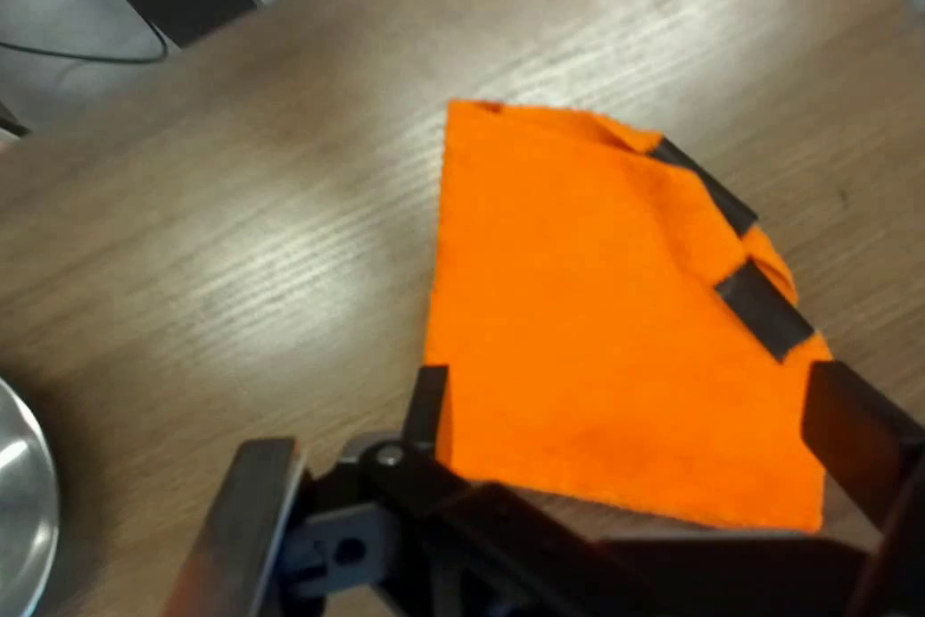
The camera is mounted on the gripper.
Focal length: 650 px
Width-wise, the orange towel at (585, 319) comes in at 0.16 meters.
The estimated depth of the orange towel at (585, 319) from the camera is 0.27 meters.
